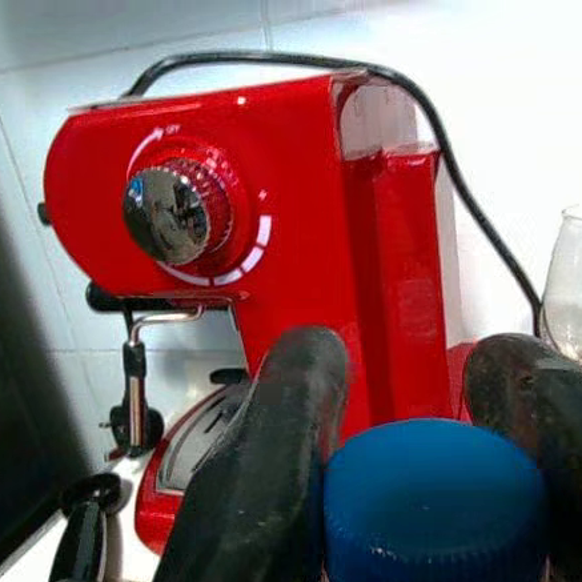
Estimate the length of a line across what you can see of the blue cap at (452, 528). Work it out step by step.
Actual size ~ 2.6 cm
Opposite edges: (326, 532), (545, 526)
Size in pixels = sqrt((545 - 326)**2 + (532 - 526)**2) = 219 px
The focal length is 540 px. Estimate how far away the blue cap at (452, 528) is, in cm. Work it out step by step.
Distance from the camera = focal length * actual size / size in pixels = 540 * 2.6 / 219 = 6.4 cm
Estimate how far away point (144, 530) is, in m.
0.345
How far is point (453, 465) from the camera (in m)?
0.071
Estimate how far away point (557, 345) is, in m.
0.323
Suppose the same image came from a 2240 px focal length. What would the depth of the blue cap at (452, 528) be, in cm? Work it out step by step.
Distance from the camera = focal length * actual size / size in pixels = 2240 * 2.6 / 219 = 26.6 cm
